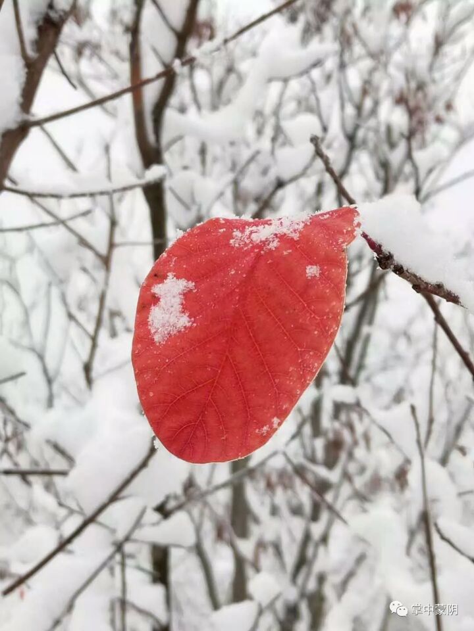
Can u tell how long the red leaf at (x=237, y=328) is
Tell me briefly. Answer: Roughly 7.5 centimetres.
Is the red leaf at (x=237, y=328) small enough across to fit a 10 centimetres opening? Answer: yep
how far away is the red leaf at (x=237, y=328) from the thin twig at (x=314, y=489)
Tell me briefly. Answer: roughly 22.7 centimetres
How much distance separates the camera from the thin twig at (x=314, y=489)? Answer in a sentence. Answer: That's 34.3 centimetres.
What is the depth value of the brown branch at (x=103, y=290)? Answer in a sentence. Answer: It's about 44.0 centimetres away.
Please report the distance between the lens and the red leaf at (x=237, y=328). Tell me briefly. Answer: Looks like 14.4 centimetres.
